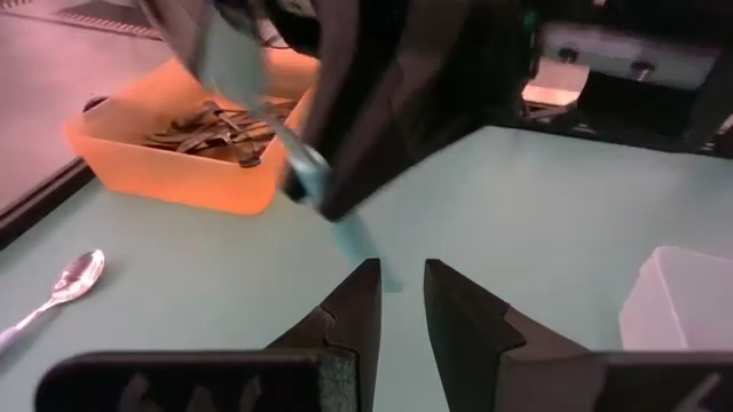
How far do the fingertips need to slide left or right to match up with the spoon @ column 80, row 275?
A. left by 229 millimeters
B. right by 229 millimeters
A
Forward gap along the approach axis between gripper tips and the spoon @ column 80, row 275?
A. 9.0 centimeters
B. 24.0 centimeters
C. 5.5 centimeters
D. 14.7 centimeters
D
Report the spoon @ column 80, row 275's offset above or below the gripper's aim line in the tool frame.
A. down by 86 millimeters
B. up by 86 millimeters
A
